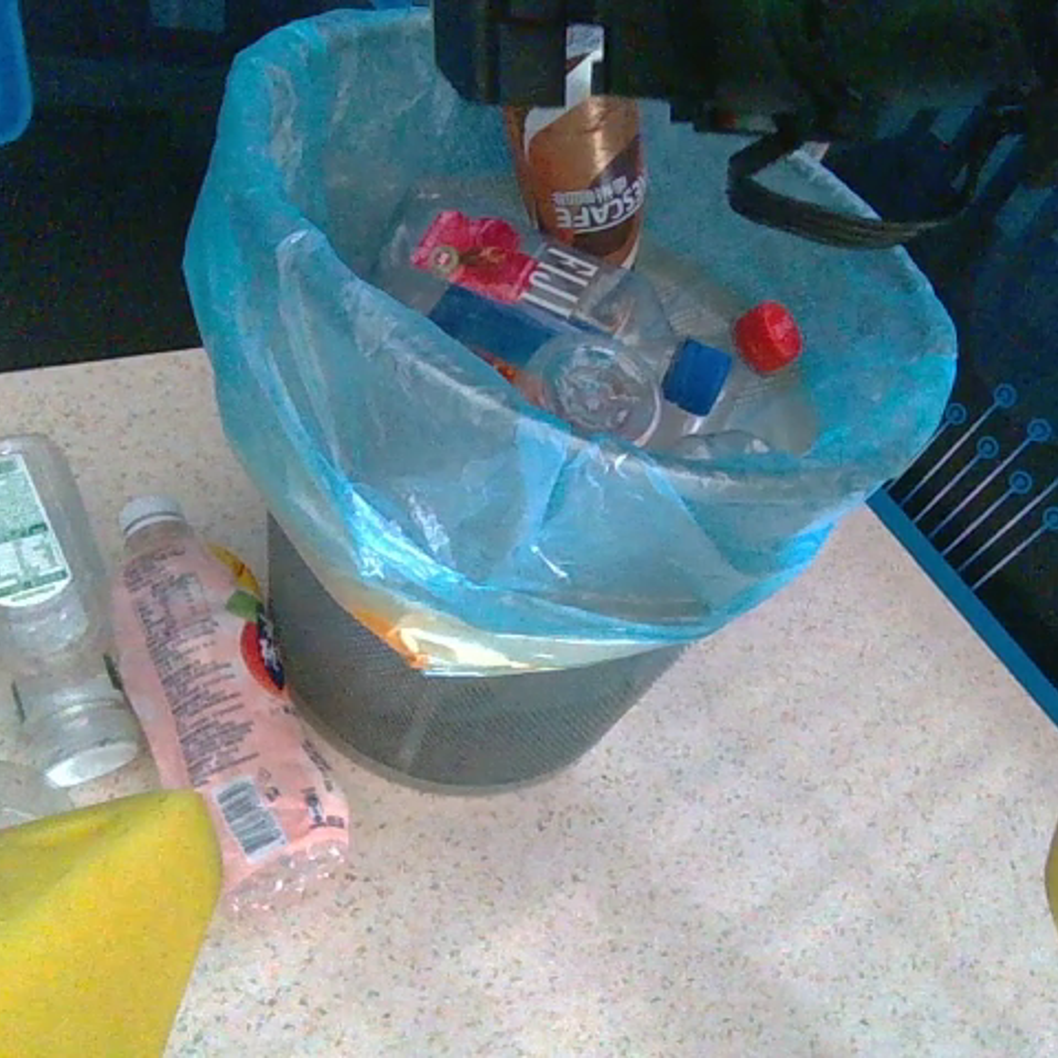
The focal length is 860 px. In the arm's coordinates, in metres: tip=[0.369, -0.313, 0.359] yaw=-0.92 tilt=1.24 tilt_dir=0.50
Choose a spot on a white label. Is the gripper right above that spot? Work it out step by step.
White label: pixel (23, 554)
Going straight down, the gripper lands: below the picture
Gap right in the picture ≈ -0.178 m
Gap up in the picture ≈ 0.206 m
Picture right, in the arm's axes = (cos(yaw), sin(yaw)) = (cos(-0.92), sin(-0.92)) = (0.606, -0.796)
Picture up, in the arm's axes = (-sin(yaw), cos(yaw)) = (0.796, 0.606)
Move = gap right * picture right + gap up * picture up = -0.178 * (0.606, -0.796) + 0.206 * (0.796, 0.606) = (0.056, 0.267) m
Target = tip + move = (0.369, -0.313) + (0.056, 0.267) = (0.425, -0.046) m
Distance to move = sqrt(0.056^2 + 0.267^2) = 0.273 m
Lined up (within 0.02 m)? 0.273 >= 0.02, so no
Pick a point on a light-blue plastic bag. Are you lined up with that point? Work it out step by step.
Light-blue plastic bag: pixel (552, 541)
Going straight down, the gripper lands: below the picture
Gap right in the picture ≈ 0.013 m
Gap up in the picture ≈ 0.121 m
Picture right, in the arm's axes = (cos(yaw), sin(yaw)) = (cos(-0.92), sin(-0.92)) = (0.606, -0.796)
Picture up, in the arm's axes = (-sin(yaw), cos(yaw)) = (0.796, 0.606)
Move = gap right * picture right + gap up * picture up = 0.013 * (0.606, -0.796) + 0.121 * (0.796, 0.606) = (0.104, 0.063) m
Target = tip + move = (0.369, -0.313) + (0.104, 0.063) = (0.473, -0.250) m
Distance to move = sqrt(0.104^2 + 0.063^2) = 0.122 m
Lined up (within 0.02 m)? 0.122 >= 0.02, so no
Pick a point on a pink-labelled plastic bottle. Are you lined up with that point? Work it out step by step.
Pink-labelled plastic bottle: pixel (210, 686)
Going straight down, the gripper lands: below the picture
Gap right in the picture ≈ -0.084 m
Gap up in the picture ≈ 0.161 m
Picture right, in the arm's axes = (cos(yaw), sin(yaw)) = (cos(-0.92), sin(-0.92)) = (0.606, -0.796)
Picture up, in the arm's axes = (-sin(yaw), cos(yaw)) = (0.796, 0.606)
Move = gap right * picture right + gap up * picture up = -0.084 * (0.606, -0.796) + 0.161 * (0.796, 0.606) = (0.077, 0.164) m
Target = tip + move = (0.369, -0.313) + (0.077, 0.164) = (0.446, -0.149) m
Distance to move = sqrt(0.077^2 + 0.164^2) = 0.181 m
Lined up (within 0.02 m)? 0.181 >= 0.02, so no
